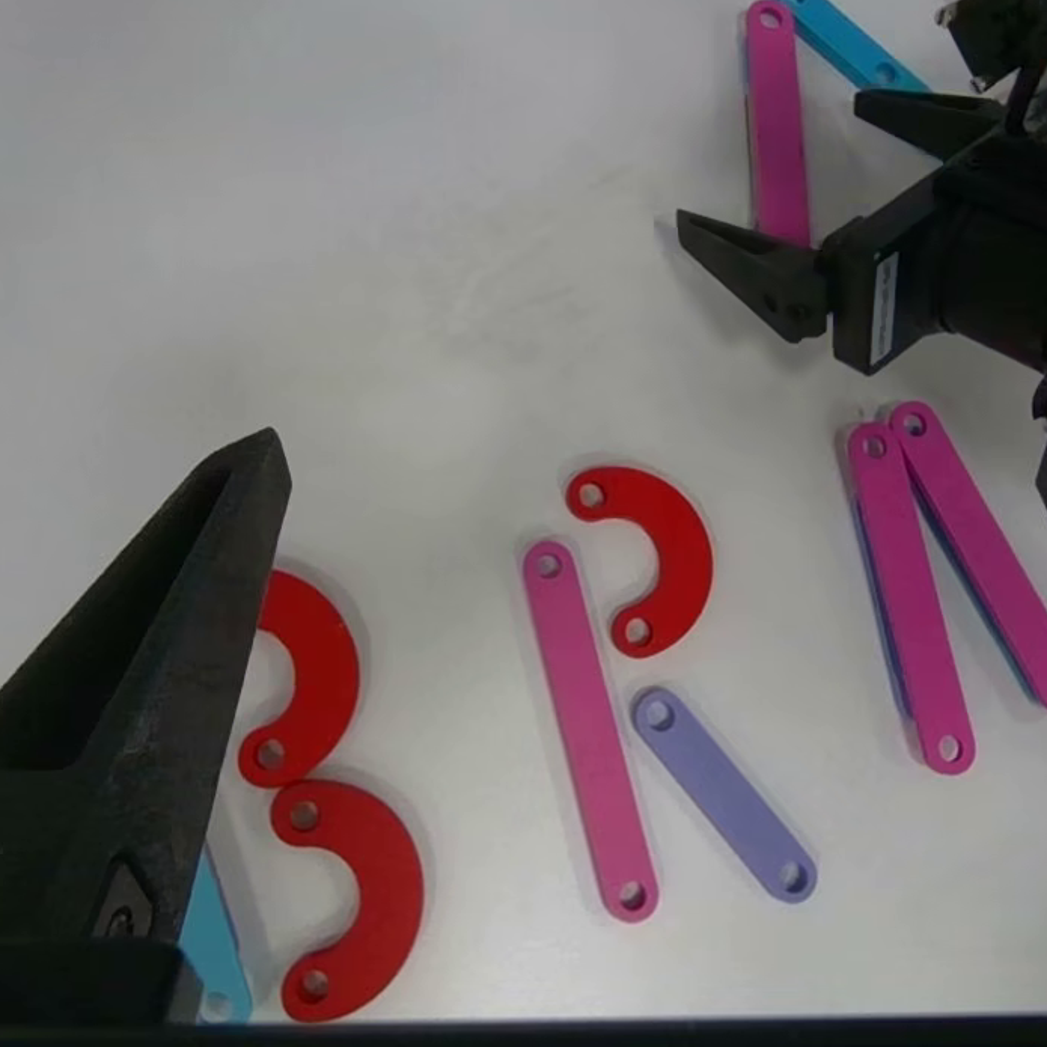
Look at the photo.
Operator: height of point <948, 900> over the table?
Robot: Its height is 0.0 in.
